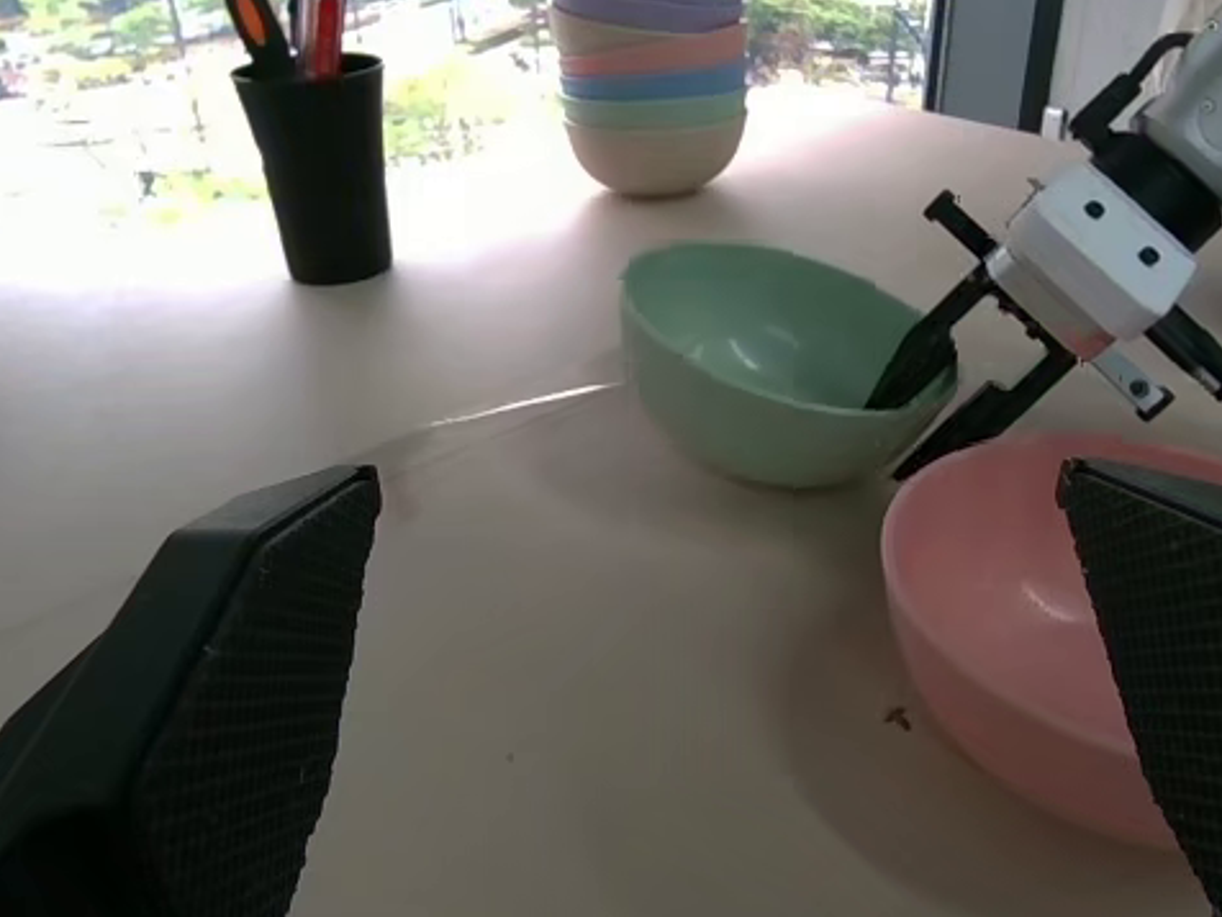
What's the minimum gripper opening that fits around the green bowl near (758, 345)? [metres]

0.112m

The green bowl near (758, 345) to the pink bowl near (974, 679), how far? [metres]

0.225m

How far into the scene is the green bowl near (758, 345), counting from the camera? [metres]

0.428m

